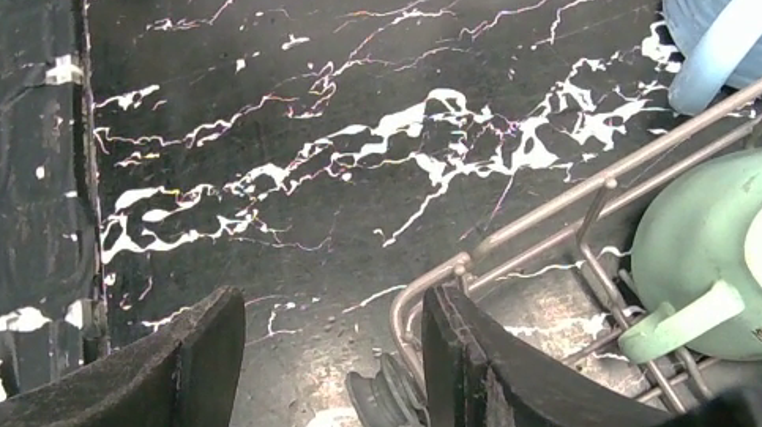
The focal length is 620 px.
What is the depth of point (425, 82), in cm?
33.4
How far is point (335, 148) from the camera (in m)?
0.33
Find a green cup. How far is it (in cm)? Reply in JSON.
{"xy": [750, 249], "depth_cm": 20.6}
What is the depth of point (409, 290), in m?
0.20
